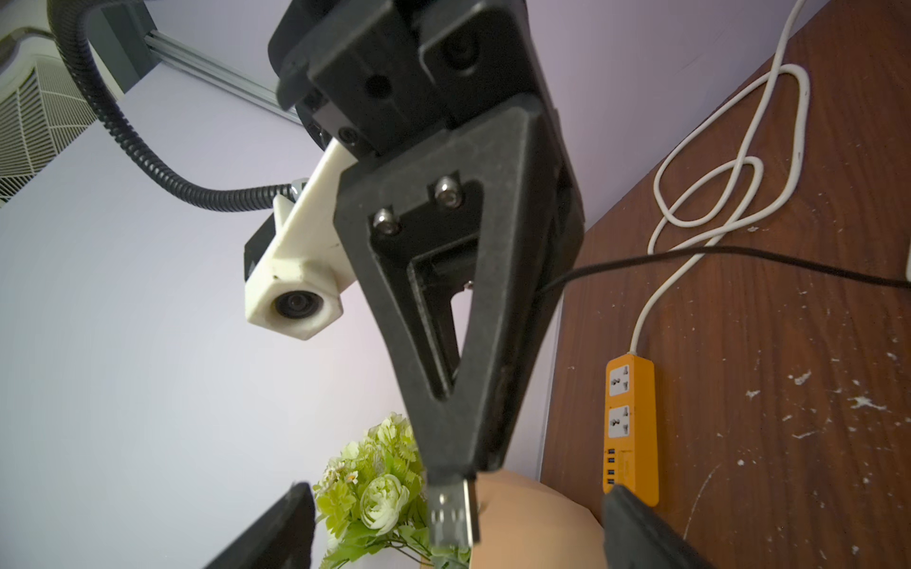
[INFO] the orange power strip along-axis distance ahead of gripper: 0.211 m
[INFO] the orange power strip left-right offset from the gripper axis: right by 0.200 m
